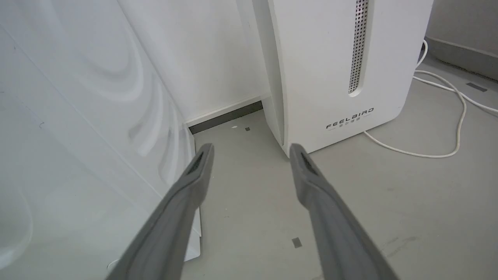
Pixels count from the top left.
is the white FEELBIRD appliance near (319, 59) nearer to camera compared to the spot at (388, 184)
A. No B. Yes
B
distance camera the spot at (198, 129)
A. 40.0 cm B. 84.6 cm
B
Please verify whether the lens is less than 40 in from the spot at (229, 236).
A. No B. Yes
B
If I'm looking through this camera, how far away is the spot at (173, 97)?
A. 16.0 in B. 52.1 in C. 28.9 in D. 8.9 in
C
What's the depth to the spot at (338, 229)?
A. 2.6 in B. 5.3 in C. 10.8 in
A
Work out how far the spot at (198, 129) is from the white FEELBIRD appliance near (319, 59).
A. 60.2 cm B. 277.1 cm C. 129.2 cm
A
